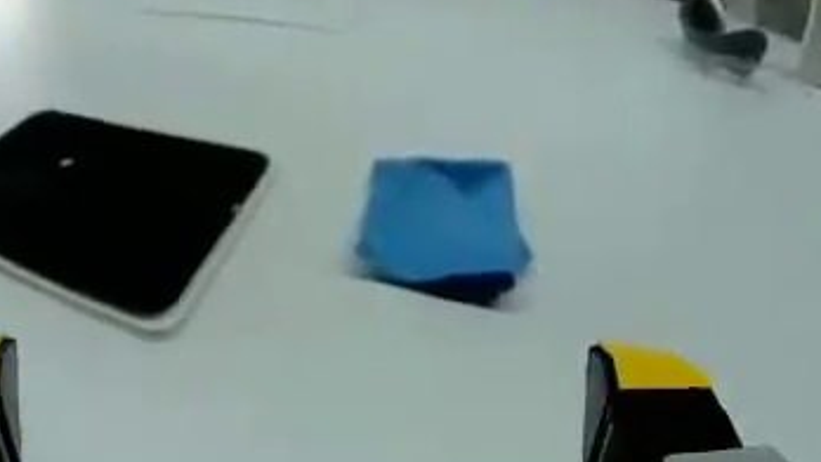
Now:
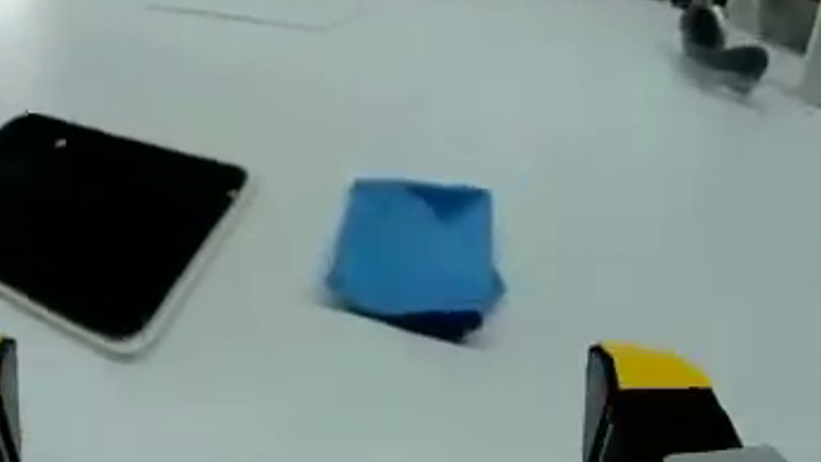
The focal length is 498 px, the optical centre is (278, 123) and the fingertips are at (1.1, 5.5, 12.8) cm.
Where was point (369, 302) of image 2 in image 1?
[399, 270]
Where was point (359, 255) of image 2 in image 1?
[386, 228]
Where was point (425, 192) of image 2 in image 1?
[447, 167]
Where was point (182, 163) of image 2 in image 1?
[205, 152]
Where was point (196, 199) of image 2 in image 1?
[219, 184]
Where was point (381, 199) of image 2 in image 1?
[403, 176]
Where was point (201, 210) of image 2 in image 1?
[225, 195]
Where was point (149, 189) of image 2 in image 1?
[171, 177]
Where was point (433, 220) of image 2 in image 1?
[455, 193]
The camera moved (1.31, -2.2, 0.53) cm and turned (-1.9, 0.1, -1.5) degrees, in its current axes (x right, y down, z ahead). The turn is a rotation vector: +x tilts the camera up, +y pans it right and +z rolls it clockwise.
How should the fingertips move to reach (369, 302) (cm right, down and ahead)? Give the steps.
In image 1: (399, 270)
Lens distortion: small
Corrected for the turn = (399, 270) rotated by (1.9, -0.1, 1.5) degrees = (393, 255)
Shift in y = 255 − 302 = -47 px
Pixels from centre = 255 − 123 = 132 px
Depth = (focal length × move down − pixels from centre × move ahead) / shift = (498 × (-2.2) − 132 × 0.53) / (-47) = (-1095.6 − 69.96) / (-47) = -1165.56 / (-47) = 24.8 cm
Right of the camera ≈ 4.8 cm
Down from the camera ≈ 9.5 cm
Offset = (right, down, depth) − fingertips = (4.8, 9.5, 24.8) − (1.1, 5.5, 12.8) = (3.7, 4.0, 12.0) cm
Would closing now pinch that exact spot? no
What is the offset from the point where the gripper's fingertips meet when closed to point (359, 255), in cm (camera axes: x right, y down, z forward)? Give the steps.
In image 1: (386, 228)
Lens distortion: small
Corrected for the turn = (386, 228) rotated by (1.9, -0.1, 1.5) degrees = (382, 214)
Shift in y = 214 − 255 = -41 px
Pixels from centre = 214 − 123 = 91 px
Depth = (focal length × move down − pixels from centre × move ahead) / shift = (498 × (-2.2) − 91 × 0.53) / (-41) = (-1095.6 − 48.23) / (-41) = -1143.83 / (-41) = 27.9 cm
Right of the camera ≈ 4.7 cm
Down from the camera ≈ 7.7 cm
Offset = (right, down, depth) − fingertips = (4.7, 7.7, 27.9) − (1.1, 5.5, 12.8) = (3.6, 2.2, 15.1) cm
Would closing now pinch that exact spot? no
